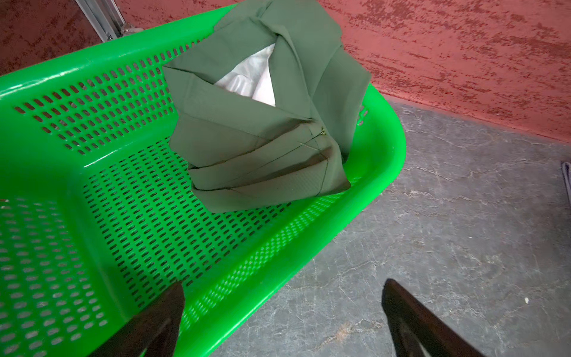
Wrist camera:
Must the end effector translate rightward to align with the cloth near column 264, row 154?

No

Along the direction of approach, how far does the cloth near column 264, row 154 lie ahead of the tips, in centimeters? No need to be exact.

13 centimeters

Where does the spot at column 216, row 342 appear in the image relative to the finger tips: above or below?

Below

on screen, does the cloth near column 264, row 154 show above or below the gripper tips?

Above

